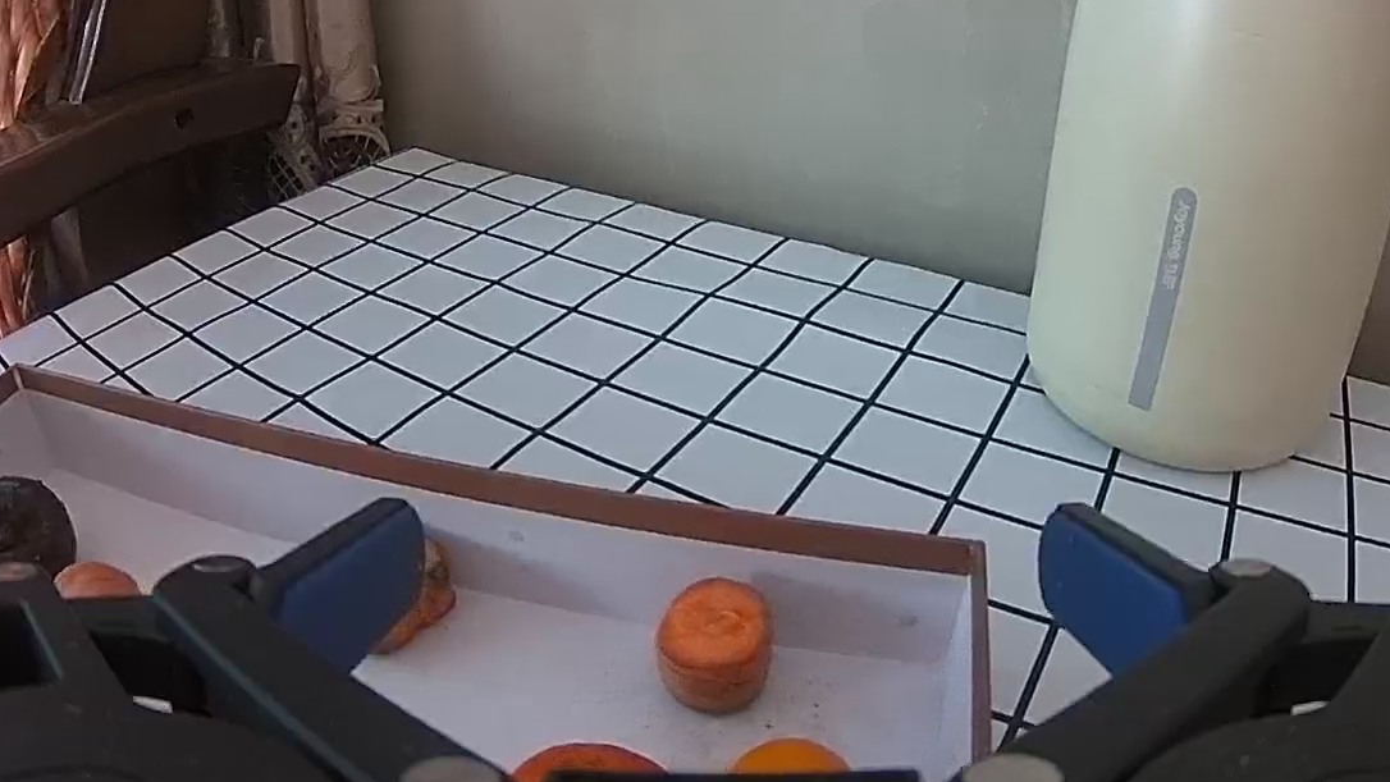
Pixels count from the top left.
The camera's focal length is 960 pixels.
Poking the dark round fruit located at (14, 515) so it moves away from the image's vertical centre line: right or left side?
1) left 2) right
2) right
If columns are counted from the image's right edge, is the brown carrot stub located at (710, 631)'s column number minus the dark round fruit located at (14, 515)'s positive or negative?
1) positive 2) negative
2) negative
